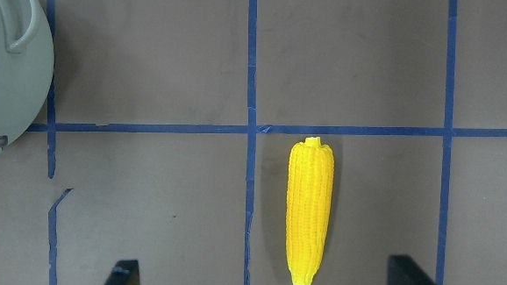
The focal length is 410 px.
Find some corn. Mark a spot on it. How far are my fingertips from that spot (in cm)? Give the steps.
Where the fingertips would meet: at (261, 267), depth ≈ 16.0 cm
Corn: at (311, 159), depth ≈ 45.0 cm
Ahead = object depth - fingertip depth = 45.0 - 16.0 = 29.0 cm
Right of the fingertips ≈ 7.8 cm
Down from the fingertips ≈ -1.5 cm
Straight-line distance = √(ahead² + right² + down²) = √(29.0² + 7.8² + (-1.5)²) = 30.1 cm
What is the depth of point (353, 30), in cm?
48.4
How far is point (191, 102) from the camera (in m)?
0.493
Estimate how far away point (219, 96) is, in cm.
49.2
